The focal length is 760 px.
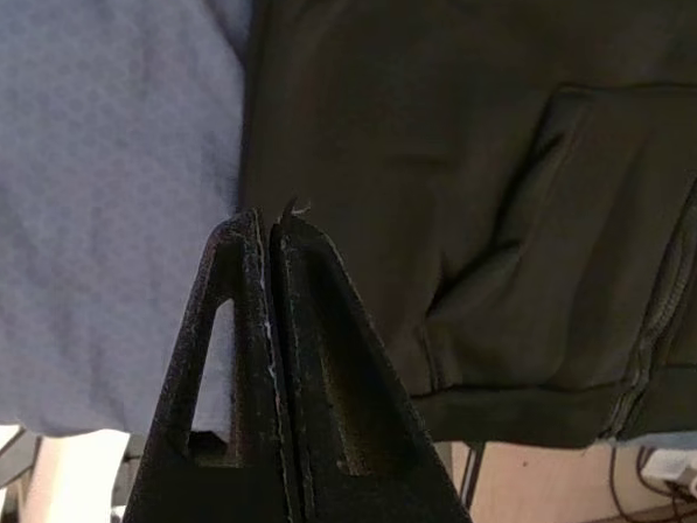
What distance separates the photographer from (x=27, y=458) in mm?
758

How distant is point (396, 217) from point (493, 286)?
6.1 centimetres

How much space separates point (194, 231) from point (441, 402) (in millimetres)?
162

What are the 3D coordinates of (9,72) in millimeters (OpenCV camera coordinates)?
(-124, -70, 261)

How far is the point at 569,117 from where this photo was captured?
355 millimetres

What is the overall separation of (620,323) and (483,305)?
0.082m

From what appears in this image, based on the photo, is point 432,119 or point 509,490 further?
point 509,490

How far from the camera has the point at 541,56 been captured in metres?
0.341

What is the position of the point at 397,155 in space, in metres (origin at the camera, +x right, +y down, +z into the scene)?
(0.019, -0.045, 0.330)

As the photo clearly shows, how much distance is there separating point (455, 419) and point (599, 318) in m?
0.088

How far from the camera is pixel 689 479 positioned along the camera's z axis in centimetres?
134.3

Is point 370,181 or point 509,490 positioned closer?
point 370,181

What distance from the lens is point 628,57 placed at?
357mm

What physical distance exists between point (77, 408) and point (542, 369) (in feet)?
0.764

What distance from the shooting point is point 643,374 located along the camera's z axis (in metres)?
0.447

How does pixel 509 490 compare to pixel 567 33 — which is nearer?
pixel 567 33

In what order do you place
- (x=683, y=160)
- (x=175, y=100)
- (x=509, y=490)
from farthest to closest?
(x=509, y=490), (x=683, y=160), (x=175, y=100)

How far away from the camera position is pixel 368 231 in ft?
1.110

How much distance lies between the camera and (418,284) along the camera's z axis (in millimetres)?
358

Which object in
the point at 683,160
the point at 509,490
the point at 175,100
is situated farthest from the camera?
the point at 509,490

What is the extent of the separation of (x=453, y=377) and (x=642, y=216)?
0.384ft

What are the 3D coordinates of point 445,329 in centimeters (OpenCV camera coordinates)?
(4.4, 3.2, 37.6)

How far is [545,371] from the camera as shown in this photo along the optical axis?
0.409 m
